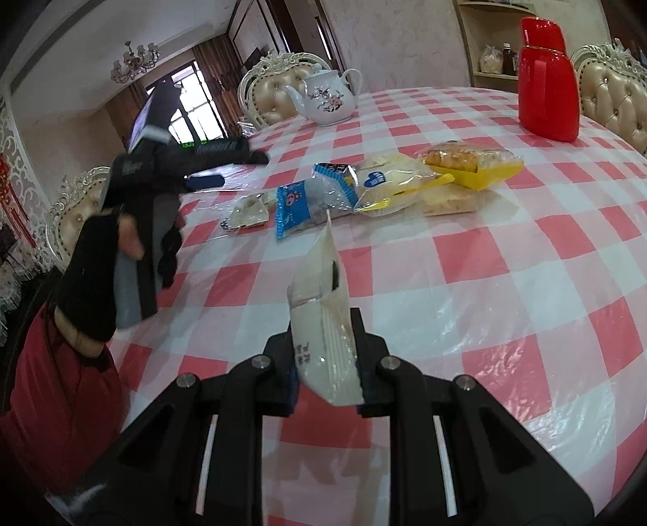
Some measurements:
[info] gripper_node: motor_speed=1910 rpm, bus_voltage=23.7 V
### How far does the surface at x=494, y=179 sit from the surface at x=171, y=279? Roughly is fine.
Roughly 30 centimetres.

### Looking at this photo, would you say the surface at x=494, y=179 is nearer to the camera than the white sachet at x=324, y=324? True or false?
False.

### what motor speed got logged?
1910 rpm

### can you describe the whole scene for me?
a black gripper is holding a small white packet over a round table covered with a red and white checked cloth under clear plastic. several food-like packets, a white floral teapot and a red container sit on the table, with ornate tufted chairs around it. on the left, a gloved hand holds another black and grey gripper device, and there's a chandelier and a bright window in the background.

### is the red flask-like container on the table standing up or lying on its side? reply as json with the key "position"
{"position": "standing up"}

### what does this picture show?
it shows a black gripper holding a white packet above a red and white checked table with snack-like packets, a teapot and a red container on it.

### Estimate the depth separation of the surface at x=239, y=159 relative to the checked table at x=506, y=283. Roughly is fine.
Roughly 5 centimetres.

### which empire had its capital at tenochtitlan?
the aztec empire had its capital at tenochtitlan.

